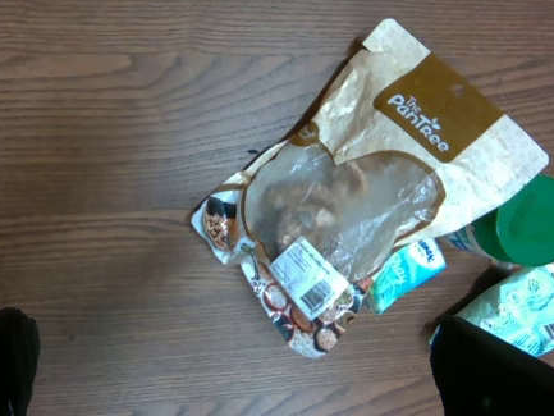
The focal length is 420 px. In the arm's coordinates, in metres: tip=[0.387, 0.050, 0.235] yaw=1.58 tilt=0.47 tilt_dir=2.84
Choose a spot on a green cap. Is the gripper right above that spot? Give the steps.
Green cap: pixel (527, 231)
Spot straight below the gripper: (185, 224)
Offset right in the picture ≈ 0.233 m
Offset up in the picture ≈ 0.003 m
Picture right, in the arm's axes = (cos(yaw), sin(yaw)) = (cos(1.58), sin(1.58)) = (-0.009, 1.000)
Picture up, in the arm's axes = (-sin(yaw), cos(yaw)) = (-1.000, -0.009)
Move = offset right · picture right + offset up · picture up = 0.233 · (-0.009, 1.000) + 0.003 · (-1.000, -0.009) = (-0.005, 0.233) m
Goal = tip + move = (0.387, 0.050) + (-0.005, 0.233) = (0.382, 0.283) m
Length of the move = √((-0.005)² + 0.233²) = 0.233 m
Lined up (within 0.02 m)? 0.233 ≥ 0.02, so no
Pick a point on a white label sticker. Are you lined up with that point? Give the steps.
White label sticker: pixel (314, 283)
Spot straight below the gripper: (185, 224)
Offset right in the picture ≈ 0.088 m
Offset up in the picture ≈ -0.036 m
Picture right, in the arm's axes = (cos(yaw), sin(yaw)) = (cos(1.58), sin(1.58)) = (-0.009, 1.000)
Picture up, in the arm's axes = (-sin(yaw), cos(yaw)) = (-1.000, -0.009)
Move = offset right · picture right + offset up · picture up = 0.088 · (-0.009, 1.000) + (-0.036) · (-1.000, -0.009) = (0.035, 0.088) m
Goal = tip + move = (0.387, 0.050) + (0.035, 0.088) = (0.422, 0.138) m
Length of the move = √(0.035² + 0.088²) = 0.095 m
Lined up (within 0.02 m)? 0.095 ≥ 0.02, so no
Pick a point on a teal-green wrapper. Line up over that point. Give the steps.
Teal-green wrapper: pixel (521, 309)
Spot straight below the gripper: (185, 224)
Offset right in the picture ≈ 0.279 m
Offset up in the picture ≈ -0.070 m
Picture right, in the arm's axes = (cos(yaw), sin(yaw)) = (cos(1.58), sin(1.58)) = (-0.009, 1.000)
Picture up, in the arm's axes = (-sin(yaw), cos(yaw)) = (-1.000, -0.009)
Move = offset right · picture right + offset up · picture up = 0.279 · (-0.009, 1.000) + (-0.070) · (-1.000, -0.009) = (0.067, 0.280) m
Goal = tip + move = (0.387, 0.050) + (0.067, 0.280) = (0.454, 0.330) m
Length of the move = √(0.067² + 0.280²) = 0.288 m
Lined up already (within 0.02 m)? 0.288 ≥ 0.02, so no
